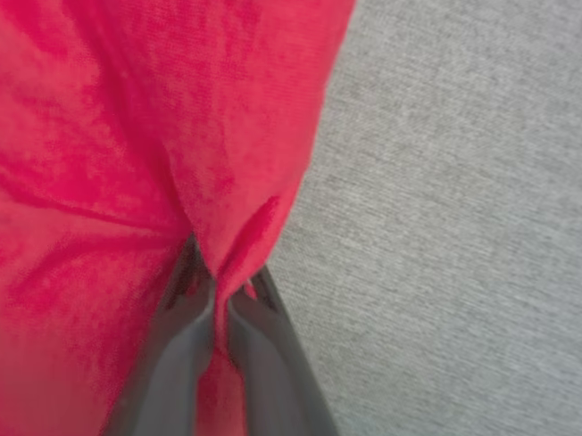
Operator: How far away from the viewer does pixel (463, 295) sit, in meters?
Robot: 0.147 m
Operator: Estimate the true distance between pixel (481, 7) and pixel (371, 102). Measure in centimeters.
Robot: 4.6 cm
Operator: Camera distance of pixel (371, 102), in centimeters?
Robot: 13.9 cm
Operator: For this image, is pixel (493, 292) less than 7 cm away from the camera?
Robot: no
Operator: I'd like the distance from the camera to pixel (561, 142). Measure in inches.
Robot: 5.9 in
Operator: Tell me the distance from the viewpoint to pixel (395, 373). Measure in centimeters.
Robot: 14.5 cm
